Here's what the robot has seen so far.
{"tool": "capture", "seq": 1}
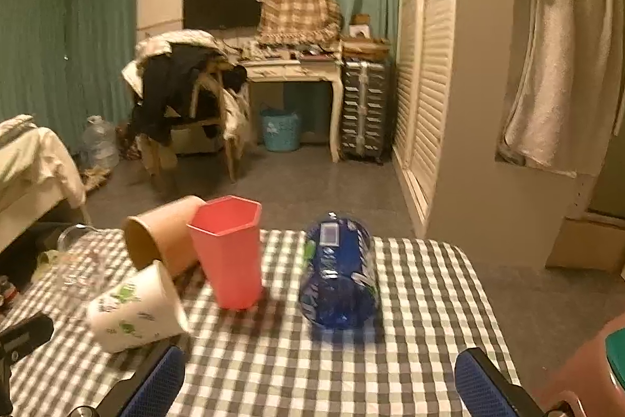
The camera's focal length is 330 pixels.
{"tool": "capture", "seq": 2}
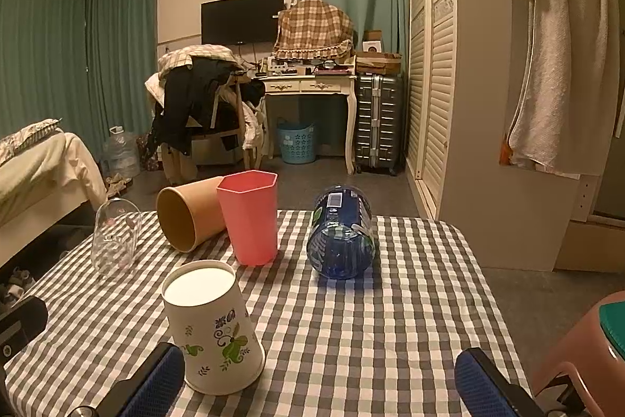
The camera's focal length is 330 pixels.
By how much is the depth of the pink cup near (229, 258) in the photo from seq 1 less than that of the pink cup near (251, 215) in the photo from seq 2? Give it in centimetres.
5.9 cm

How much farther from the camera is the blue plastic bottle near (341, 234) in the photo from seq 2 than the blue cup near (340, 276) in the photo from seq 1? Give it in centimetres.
5.4 cm

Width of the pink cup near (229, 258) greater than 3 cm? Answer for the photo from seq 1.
yes

